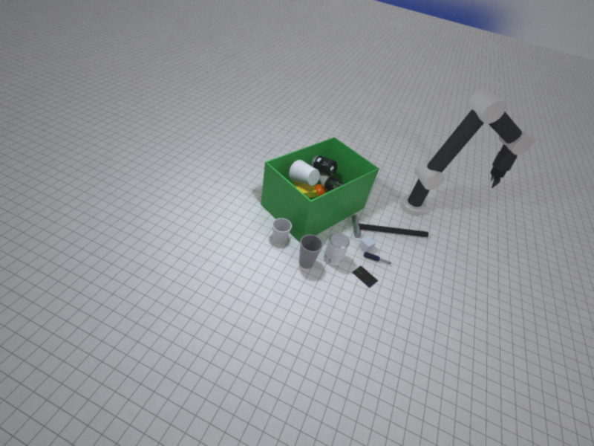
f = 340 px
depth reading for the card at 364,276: 123cm.
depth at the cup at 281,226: 129cm.
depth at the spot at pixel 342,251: 119cm.
